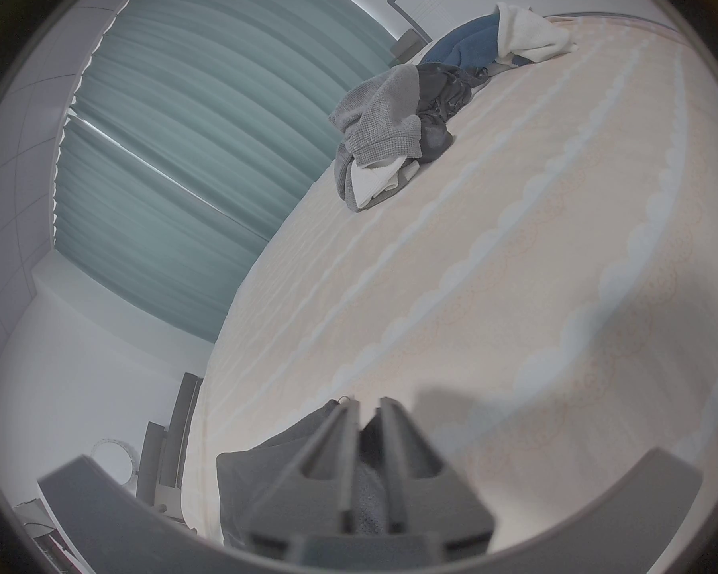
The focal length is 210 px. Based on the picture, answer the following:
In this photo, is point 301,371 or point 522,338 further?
point 301,371

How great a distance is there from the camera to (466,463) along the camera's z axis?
0.069m

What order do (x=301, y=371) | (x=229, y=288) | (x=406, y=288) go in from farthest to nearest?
(x=229, y=288)
(x=301, y=371)
(x=406, y=288)

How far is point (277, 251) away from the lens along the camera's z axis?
772 millimetres

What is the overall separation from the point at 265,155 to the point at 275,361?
1.464m

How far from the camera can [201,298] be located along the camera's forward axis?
1.807 meters

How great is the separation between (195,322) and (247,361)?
2291 mm

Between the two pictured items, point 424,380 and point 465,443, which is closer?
point 465,443

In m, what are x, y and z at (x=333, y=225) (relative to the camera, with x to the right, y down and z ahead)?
(-0.047, -0.113, 0.374)

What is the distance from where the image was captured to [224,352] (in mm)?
681

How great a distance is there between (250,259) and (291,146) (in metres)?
0.974

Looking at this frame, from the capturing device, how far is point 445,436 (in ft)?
0.273

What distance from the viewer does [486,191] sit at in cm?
13.9

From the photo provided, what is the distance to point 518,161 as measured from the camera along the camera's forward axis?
125 mm

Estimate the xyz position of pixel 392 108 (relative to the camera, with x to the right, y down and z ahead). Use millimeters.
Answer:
(38, -212, 199)

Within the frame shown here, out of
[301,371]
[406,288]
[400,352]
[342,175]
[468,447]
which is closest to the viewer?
[468,447]

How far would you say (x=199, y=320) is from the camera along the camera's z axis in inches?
77.89

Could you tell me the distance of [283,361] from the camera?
0.252 metres

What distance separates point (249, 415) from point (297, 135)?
152.8 centimetres

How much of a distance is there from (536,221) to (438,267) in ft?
0.237

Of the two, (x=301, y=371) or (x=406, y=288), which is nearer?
(x=406, y=288)

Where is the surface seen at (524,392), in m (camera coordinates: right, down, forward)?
(0.072, 0.046, 0.068)

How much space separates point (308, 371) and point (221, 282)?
199.7cm
